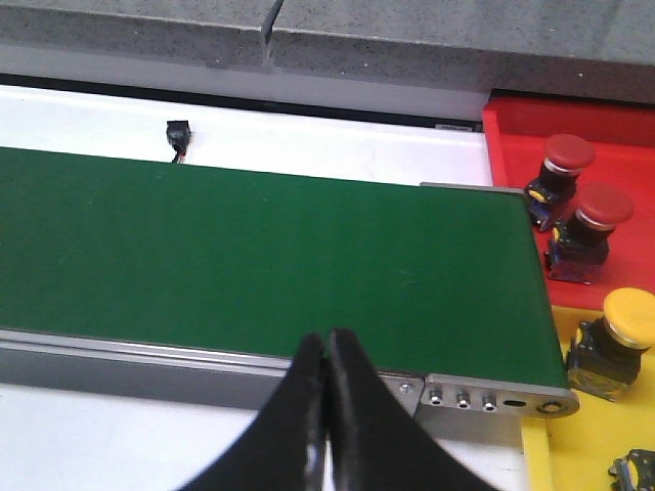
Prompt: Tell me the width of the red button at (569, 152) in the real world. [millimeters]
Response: Probably around 35 mm.

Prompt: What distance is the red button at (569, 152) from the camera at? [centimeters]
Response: Roughly 38.5 cm from the viewpoint.

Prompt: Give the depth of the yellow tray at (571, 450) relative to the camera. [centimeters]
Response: Its depth is about 31.1 cm.

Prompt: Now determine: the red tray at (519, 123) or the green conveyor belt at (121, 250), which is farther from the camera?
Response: The red tray, it's more distant.

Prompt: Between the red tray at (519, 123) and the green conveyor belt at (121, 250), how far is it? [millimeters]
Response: They're about 400 mm apart.

